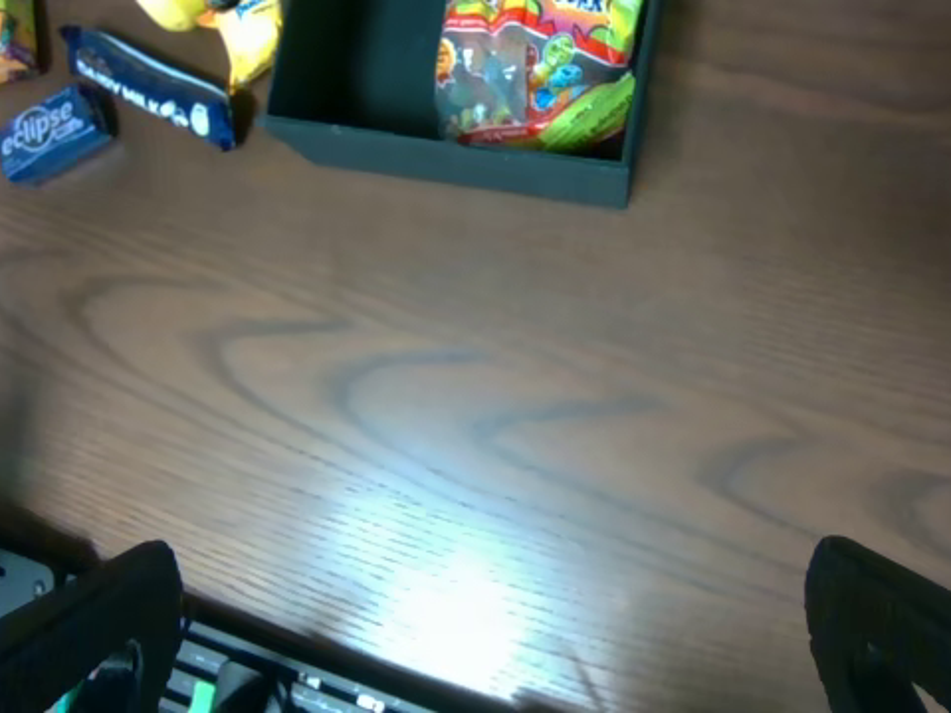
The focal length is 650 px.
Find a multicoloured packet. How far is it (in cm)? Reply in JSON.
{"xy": [535, 80], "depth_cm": 35.8}
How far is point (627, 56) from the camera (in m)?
0.35
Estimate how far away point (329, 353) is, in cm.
41.5
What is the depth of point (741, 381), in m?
0.37
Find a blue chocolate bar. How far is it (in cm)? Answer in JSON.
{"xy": [56, 135], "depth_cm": 43.2}
